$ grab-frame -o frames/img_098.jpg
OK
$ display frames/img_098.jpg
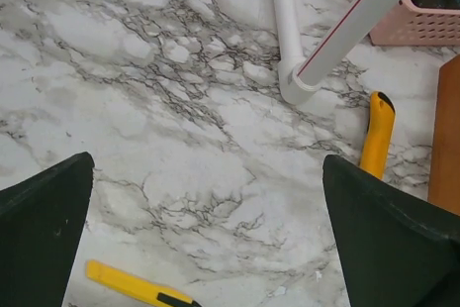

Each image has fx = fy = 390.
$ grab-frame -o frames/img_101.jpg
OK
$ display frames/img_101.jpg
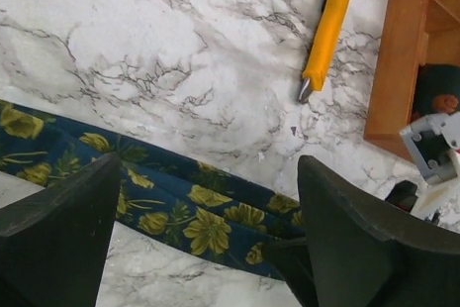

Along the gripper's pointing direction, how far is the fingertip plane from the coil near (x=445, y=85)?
~185 millimeters.
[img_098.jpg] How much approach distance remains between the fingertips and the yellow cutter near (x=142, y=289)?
~13 millimeters.
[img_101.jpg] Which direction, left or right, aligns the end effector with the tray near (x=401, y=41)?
Right.
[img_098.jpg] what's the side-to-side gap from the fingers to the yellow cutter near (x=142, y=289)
61 millimeters to the left.
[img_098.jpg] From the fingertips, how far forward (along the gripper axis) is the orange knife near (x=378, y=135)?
~167 millimeters.
